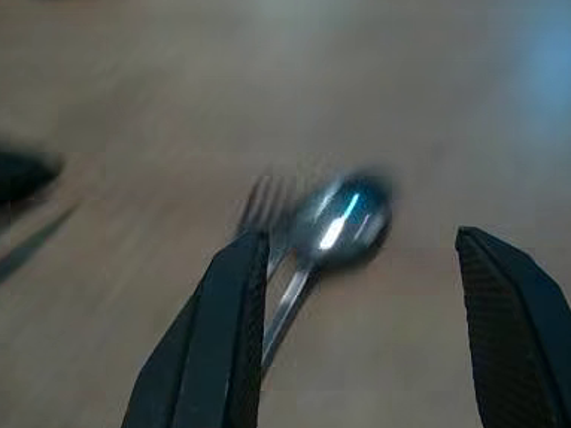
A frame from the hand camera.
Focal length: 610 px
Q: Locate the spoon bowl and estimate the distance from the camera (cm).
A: 342,222, 24.0cm
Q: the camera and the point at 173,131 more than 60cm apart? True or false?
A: false
